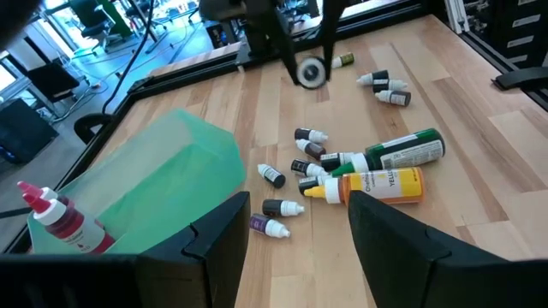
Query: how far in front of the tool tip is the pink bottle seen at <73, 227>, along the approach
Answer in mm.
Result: about 178mm
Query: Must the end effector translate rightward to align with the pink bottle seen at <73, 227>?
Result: nope
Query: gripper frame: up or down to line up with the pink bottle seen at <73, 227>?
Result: down
